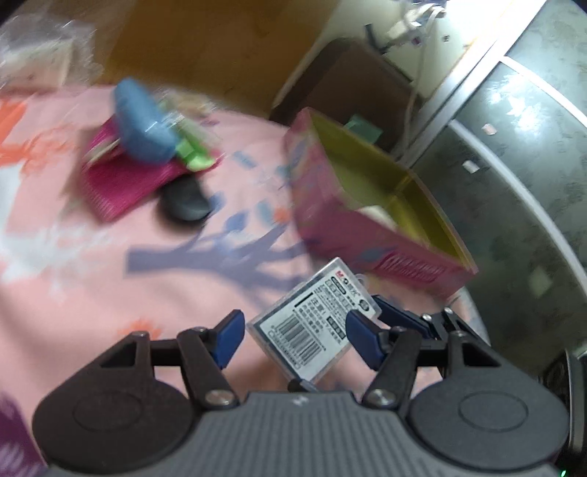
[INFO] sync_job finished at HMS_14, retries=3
From the camera's point of view, is the point at pixel x=121, y=184 or pixel x=452, y=143 farther away? Use a full sentence. Between pixel x=452, y=143 and the point at pixel x=121, y=184, the object deeper in the scene is pixel x=452, y=143.
please estimate depth for pixel x=209, y=319
A rough figure will do. Use a full sentence. The camera is separated from pixel x=209, y=319 by 16cm.
What is the direct line distance between pixel x=452, y=143 and the point at pixel x=121, y=184? A rough figure will do. Use a full sentence. The distance of pixel x=452, y=143 from the point at pixel x=121, y=184 is about 70cm.
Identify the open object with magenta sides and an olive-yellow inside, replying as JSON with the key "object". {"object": "box"}
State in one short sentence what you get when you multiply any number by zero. Multiplying any number by zero gives zero.
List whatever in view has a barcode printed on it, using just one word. Package
In the actual world, pixel x=398, y=144 is how far from pixel x=209, y=319? A rough figure will do. Use a full sentence. The vector from pixel x=398, y=144 to pixel x=209, y=319 has a length of 70cm.
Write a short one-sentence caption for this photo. A black gripper holds a small white package over a table with a patterned pink and blue cover.
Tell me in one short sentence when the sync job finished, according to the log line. The sync job finished at HMS_14.
